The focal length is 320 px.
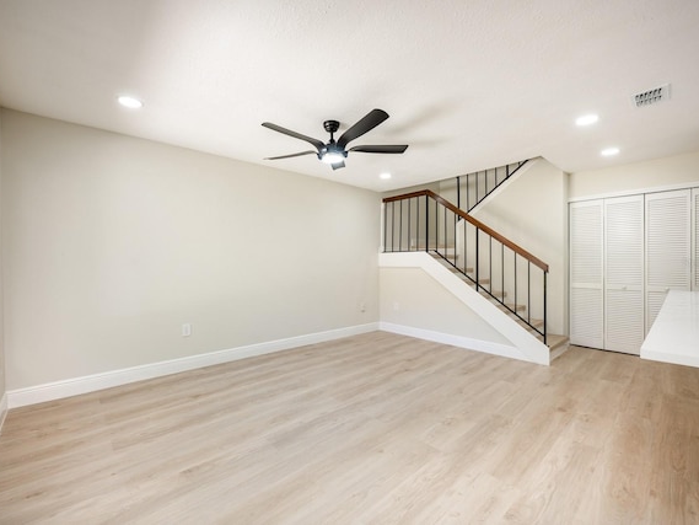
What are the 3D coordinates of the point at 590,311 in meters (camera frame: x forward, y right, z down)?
(4.36, 3.20, 0.65)

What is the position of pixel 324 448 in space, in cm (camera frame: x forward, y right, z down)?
(201, -16, 118)

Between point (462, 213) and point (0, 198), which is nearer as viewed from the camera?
point (0, 198)

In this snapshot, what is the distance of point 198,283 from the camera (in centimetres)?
342

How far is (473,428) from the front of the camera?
2281 millimetres

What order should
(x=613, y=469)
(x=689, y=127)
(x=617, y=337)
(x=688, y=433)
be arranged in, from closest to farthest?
1. (x=613, y=469)
2. (x=688, y=433)
3. (x=689, y=127)
4. (x=617, y=337)

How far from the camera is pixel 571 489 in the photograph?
1.69 meters

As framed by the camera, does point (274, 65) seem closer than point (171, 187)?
Yes

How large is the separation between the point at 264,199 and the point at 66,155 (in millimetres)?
1919

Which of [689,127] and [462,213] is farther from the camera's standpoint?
[462,213]

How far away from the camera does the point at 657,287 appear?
3912 millimetres

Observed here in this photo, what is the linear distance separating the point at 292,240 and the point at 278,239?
0.75ft

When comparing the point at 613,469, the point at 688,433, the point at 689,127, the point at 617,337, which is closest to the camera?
the point at 613,469

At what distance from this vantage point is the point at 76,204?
2691 mm

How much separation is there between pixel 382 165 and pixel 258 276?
2103 mm

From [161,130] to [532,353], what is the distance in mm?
4607

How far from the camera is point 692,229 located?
372 centimetres

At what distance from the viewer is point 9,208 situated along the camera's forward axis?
2.41 m

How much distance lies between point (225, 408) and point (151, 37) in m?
2.55

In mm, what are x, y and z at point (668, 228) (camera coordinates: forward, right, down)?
(3852, 3713, -402)

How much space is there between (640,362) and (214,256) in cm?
508

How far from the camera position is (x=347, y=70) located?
202 cm

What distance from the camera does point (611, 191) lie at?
4.24 metres
